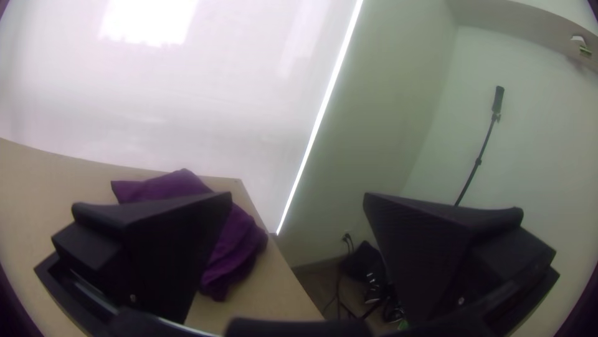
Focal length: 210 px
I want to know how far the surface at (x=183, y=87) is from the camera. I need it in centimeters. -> That's 57.3 cm.
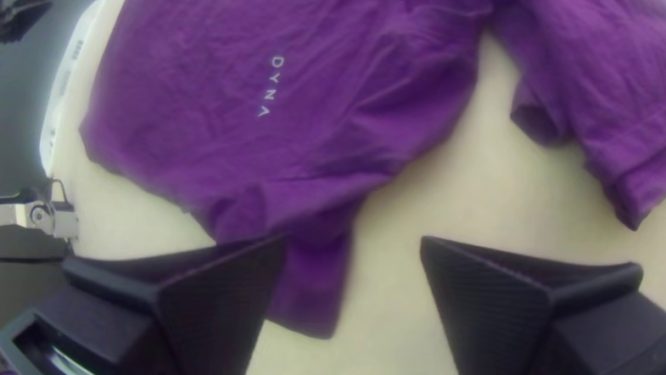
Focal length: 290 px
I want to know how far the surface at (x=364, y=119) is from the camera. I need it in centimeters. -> That's 17.8 cm.
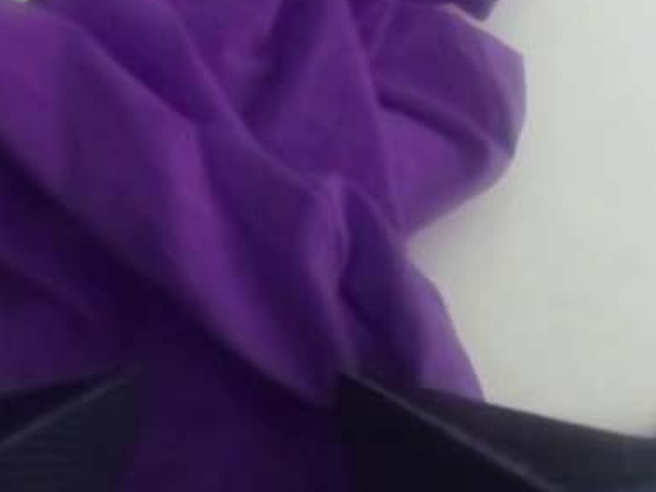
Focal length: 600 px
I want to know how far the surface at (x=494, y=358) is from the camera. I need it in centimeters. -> That's 21.6 cm.
